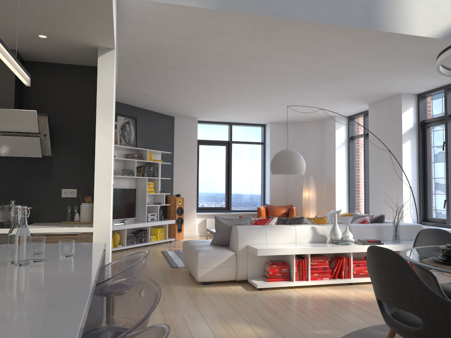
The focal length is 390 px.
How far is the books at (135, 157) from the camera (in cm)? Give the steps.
Edge pixels: (125, 157), (142, 157)
Actual span ≈ 35.0 cm
Span in the image = 142 - 125 = 17 px
Depth = focal length * actual span / span in the image = 390 * 35.0 / 17 = 802.9 cm
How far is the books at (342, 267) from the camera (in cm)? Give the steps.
Edge pixels: (339, 255), (342, 279)
Actual span ≈ 30.9 cm
Span in the image = sqrt((342 - 339)^2 + (279 - 255)^2) = 24 px
Depth = focal length * actual span / span in the image = 390 * 30.9 / 24 = 502.1 cm
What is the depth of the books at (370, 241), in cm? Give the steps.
Edge pixels: (358, 241), (381, 241)
Actual span ≈ 30.4 cm
Span in the image = 381 - 358 = 23 px
Depth = focal length * actual span / span in the image = 390 * 30.4 / 23 = 515.5 cm
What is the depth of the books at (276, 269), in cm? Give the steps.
Edge pixels: (264, 268), (289, 269)
Actual span ≈ 31.2 cm
Span in the image = sqrt((289 - 264)^2 + (269 - 268)^2) = 25 px
Depth = focal length * actual span / span in the image = 390 * 31.2 / 25 = 486.7 cm
